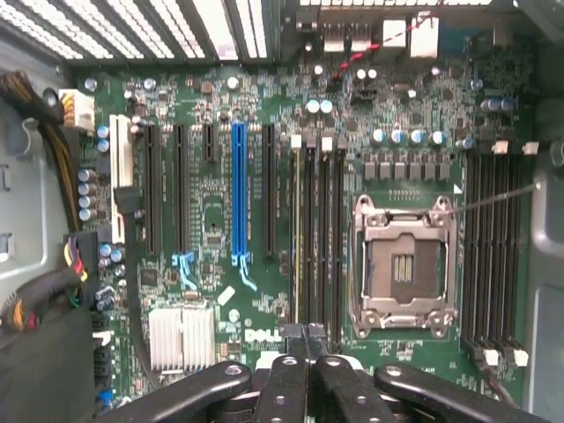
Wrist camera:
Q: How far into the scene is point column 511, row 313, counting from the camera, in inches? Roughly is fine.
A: About 10 in.
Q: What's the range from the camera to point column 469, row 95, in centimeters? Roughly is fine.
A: About 24 cm.
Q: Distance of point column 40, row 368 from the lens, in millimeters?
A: About 181 mm.
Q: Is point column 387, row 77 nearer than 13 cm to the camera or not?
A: No.
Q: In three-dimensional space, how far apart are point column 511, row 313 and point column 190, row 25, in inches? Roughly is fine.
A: About 11 in.
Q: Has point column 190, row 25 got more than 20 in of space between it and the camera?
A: No.
